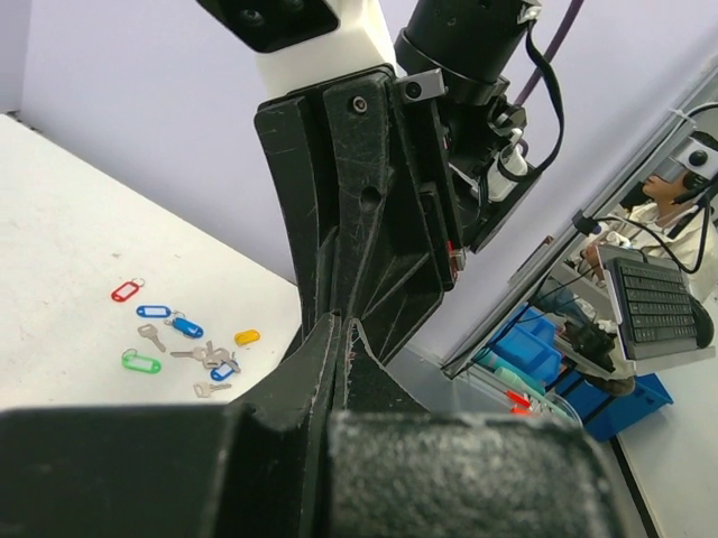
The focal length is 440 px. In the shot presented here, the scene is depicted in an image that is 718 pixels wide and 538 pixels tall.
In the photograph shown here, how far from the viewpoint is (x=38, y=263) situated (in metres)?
0.622

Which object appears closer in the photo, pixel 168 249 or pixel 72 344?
pixel 72 344

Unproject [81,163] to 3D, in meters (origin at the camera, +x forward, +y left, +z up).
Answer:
(0.845, 0.533, 0.215)

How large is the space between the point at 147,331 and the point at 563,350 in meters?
1.205

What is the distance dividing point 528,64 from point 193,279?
2.078 feet

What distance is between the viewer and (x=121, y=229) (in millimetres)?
760

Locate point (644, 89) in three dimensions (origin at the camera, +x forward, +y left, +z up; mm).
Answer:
(646, -426, 274)

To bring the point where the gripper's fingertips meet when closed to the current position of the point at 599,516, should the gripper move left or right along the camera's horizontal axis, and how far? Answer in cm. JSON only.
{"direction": "right", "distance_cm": 2.1}

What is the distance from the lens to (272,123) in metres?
0.171

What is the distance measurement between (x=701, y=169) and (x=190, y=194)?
0.885m

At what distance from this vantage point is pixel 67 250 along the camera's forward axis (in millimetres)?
667

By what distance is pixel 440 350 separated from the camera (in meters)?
0.930

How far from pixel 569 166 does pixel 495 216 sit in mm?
285

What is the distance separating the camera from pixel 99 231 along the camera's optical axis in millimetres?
728

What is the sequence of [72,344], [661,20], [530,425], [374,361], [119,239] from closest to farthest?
[530,425]
[374,361]
[72,344]
[661,20]
[119,239]

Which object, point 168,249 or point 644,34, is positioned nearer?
point 644,34

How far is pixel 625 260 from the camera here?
2.125 ft

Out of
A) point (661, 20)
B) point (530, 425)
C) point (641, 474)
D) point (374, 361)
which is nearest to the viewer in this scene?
point (530, 425)

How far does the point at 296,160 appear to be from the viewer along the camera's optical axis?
6.73 inches

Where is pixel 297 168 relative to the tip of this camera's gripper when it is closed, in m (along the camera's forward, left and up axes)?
(0.022, 0.018, 0.058)

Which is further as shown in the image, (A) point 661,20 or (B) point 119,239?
(B) point 119,239

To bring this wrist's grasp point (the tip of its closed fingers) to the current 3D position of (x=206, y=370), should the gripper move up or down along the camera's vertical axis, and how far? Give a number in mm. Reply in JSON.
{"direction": "down", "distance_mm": 121}

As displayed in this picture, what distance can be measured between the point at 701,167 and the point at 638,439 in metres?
2.412

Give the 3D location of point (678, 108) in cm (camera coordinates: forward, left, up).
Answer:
(63.8, -47.1, 24.3)

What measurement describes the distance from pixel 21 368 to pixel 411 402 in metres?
0.587

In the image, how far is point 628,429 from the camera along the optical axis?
101.17 inches

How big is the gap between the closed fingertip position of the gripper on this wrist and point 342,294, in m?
0.014
